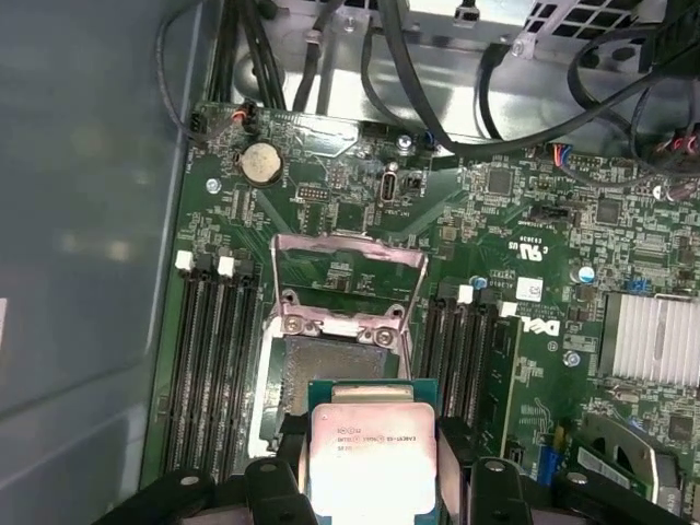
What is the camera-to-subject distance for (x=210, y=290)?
21.9cm

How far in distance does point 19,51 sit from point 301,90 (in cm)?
14.9

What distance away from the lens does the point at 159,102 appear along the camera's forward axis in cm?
19.0

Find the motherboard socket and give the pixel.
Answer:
(329,372)

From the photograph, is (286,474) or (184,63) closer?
(286,474)

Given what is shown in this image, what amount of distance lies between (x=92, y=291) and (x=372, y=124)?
15.0 cm

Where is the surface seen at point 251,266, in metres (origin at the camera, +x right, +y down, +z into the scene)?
(-0.047, -0.001, 0.207)

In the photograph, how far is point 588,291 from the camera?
220 mm

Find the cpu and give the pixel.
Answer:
[372,464]

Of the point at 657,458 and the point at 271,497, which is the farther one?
the point at 657,458

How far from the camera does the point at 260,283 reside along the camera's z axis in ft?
0.73

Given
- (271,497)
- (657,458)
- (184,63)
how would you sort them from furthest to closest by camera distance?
(184,63), (657,458), (271,497)

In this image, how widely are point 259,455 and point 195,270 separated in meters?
0.10

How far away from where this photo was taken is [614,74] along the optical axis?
24.0 centimetres

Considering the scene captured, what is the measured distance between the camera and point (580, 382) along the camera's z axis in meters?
0.22

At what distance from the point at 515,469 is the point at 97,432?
16.6 cm

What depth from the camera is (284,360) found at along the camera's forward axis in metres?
0.22

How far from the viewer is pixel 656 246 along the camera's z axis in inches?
8.80

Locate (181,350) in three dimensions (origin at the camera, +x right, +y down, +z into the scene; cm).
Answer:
(-8.6, 4.2, 22.0)
